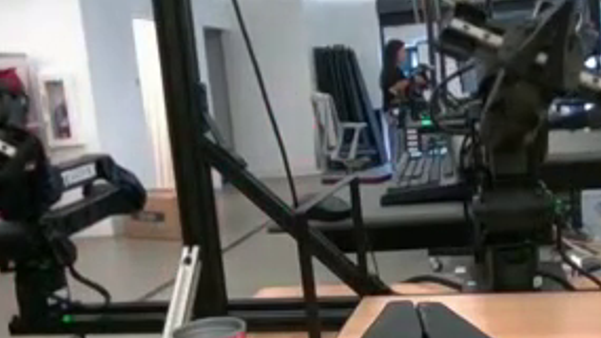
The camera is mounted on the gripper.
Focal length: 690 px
Which is nearer to us in this shot, the spot at pixel (545,123) or the spot at pixel (190,222)? -> The spot at pixel (545,123).
If you measured straight from the spot at pixel (589,79) to the spot at pixel (330,317) with a ruler, what would you get? I need it in cm. -> 39.6 cm.
What's the distance to the spot at pixel (555,68) from the camera position? I need it in cm. -> 56.1 cm.
